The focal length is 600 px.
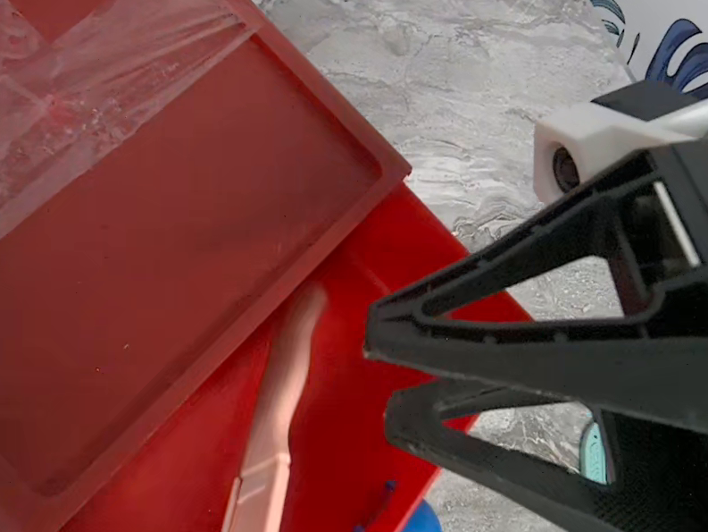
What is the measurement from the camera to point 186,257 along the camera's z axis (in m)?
0.20

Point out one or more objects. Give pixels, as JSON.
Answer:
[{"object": "salmon-pink fruit knife", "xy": [257, 502]}]

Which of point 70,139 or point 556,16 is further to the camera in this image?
point 556,16

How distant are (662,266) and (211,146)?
0.15 metres

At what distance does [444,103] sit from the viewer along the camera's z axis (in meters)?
0.59

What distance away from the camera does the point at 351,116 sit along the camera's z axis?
24.5 centimetres

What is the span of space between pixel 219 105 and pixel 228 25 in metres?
0.04

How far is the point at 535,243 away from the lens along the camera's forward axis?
165mm

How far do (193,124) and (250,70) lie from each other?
35 millimetres

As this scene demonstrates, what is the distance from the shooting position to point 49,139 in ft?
0.64

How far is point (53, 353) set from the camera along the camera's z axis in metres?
0.17

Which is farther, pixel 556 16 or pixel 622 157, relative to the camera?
pixel 556 16

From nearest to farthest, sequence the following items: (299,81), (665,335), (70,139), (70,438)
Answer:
(665,335), (70,438), (70,139), (299,81)

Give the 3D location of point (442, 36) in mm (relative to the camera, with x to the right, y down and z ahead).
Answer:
(84, -212, 621)

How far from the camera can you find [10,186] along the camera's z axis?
0.602ft

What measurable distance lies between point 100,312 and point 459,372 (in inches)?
4.33

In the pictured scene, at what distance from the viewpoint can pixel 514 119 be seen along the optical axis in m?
0.61

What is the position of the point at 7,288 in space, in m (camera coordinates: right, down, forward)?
(-0.105, 0.006, 0.171)
